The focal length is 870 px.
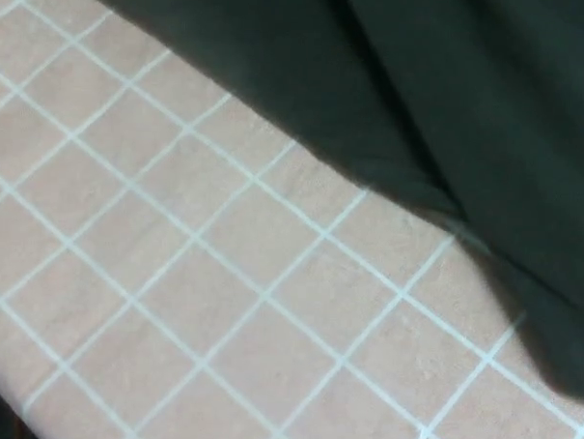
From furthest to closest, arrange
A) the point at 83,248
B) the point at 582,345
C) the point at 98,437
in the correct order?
1. the point at 83,248
2. the point at 98,437
3. the point at 582,345

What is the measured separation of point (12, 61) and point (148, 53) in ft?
0.247

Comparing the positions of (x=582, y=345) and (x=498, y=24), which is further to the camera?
(x=498, y=24)

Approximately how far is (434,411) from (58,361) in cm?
16.8

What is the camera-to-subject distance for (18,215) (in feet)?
1.482

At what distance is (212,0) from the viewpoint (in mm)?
491

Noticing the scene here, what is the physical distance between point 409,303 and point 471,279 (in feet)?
0.095

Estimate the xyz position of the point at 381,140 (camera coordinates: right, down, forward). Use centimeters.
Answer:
(4.3, -3.8, 42.2)

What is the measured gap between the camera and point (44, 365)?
40.9 cm

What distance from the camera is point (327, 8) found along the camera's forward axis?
47.0 cm

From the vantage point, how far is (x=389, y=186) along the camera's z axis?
408 millimetres

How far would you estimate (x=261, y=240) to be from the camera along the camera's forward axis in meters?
0.413

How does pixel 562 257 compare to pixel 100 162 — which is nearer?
pixel 562 257

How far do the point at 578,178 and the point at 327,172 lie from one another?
0.389 ft

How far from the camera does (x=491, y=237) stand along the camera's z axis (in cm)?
38.2

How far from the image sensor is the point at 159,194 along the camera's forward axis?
43.8 centimetres

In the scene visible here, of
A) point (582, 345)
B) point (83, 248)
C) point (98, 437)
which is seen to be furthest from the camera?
point (83, 248)

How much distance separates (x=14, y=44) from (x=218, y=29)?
0.113m

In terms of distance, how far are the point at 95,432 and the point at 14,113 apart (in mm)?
183

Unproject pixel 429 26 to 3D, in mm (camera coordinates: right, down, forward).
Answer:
(70, -100, 448)

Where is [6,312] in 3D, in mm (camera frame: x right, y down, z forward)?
(-128, 42, 427)

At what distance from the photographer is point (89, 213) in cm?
44.3
